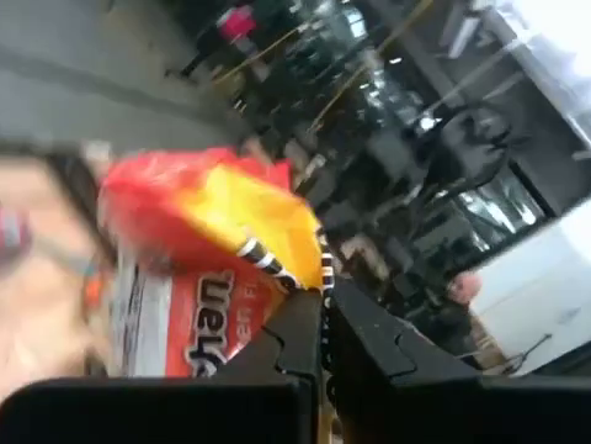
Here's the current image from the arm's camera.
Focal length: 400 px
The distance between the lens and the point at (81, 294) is 57 centimetres.
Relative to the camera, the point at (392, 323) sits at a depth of 8 centimetres.
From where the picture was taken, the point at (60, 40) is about 281 centimetres away.
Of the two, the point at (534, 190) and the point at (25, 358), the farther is the point at (534, 190).
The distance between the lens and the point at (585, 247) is 345 centimetres.
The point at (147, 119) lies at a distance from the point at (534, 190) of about 342 centimetres.
